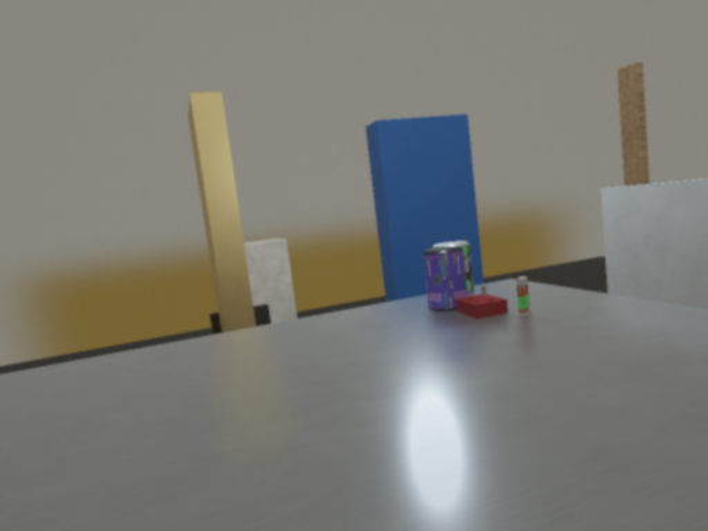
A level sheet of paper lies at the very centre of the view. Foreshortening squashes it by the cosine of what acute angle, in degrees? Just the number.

83

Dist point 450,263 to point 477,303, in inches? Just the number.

3.9

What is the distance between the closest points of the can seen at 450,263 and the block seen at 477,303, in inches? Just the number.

0.4

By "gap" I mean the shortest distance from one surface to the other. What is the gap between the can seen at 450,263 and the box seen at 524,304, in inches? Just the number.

4.7

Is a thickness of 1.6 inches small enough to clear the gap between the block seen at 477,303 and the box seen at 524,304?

no

